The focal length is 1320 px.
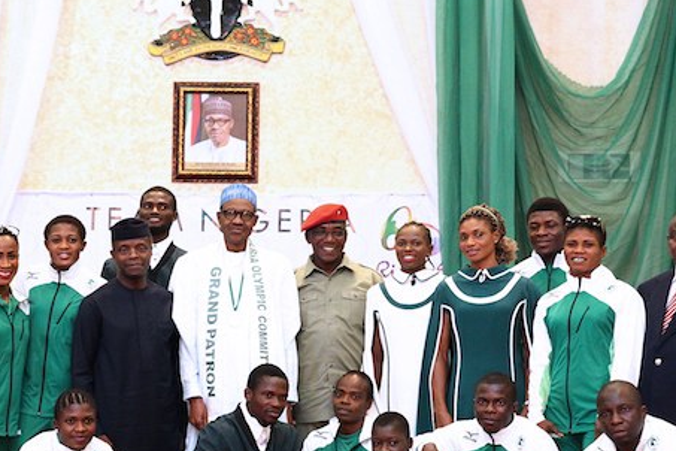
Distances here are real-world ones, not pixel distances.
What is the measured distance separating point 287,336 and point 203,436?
1.96 ft

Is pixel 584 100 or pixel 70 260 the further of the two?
pixel 584 100

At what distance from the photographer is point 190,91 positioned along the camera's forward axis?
7.43m

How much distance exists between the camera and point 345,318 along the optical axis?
533 cm

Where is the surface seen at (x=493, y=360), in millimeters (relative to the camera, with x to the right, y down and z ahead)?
(573, 499, 4889)

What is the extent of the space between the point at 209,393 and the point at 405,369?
0.76 m

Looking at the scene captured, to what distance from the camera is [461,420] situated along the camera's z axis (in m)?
4.88

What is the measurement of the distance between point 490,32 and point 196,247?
2.00 metres

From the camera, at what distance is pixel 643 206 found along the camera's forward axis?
7.24 m

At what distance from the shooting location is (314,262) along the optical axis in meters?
5.47

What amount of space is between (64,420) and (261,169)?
3.03m

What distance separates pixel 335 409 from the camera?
4946mm

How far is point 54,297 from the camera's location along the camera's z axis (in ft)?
16.6

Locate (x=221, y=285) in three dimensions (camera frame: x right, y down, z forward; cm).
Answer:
(-46, 24, 517)

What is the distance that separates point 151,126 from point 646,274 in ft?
9.36

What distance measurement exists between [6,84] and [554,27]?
10.1 ft

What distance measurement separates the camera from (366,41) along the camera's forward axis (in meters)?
7.50

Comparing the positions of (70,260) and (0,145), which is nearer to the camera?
(70,260)

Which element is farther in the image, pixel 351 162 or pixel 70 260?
pixel 351 162

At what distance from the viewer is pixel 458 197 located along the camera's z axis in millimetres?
7194

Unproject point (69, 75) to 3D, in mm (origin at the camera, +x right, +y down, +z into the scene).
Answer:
(-1522, -850, 7485)
